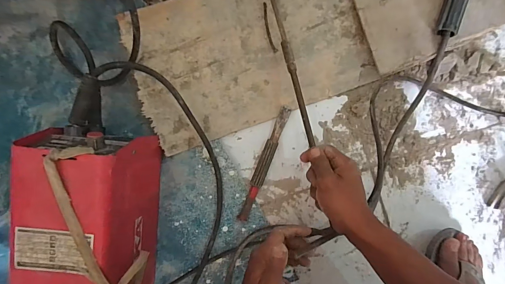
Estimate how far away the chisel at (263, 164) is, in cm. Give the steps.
Endpoints: (285, 107), (241, 221)
True span ≈ 21.3 cm
Apparent span = √((285 − 241)² + (221 − 107)²) = 122 px
Focal length ≈ 300 px
Distance = focal length × true span ÷ apparent span = 300 × 21.3 ÷ 122 = 52.4 cm
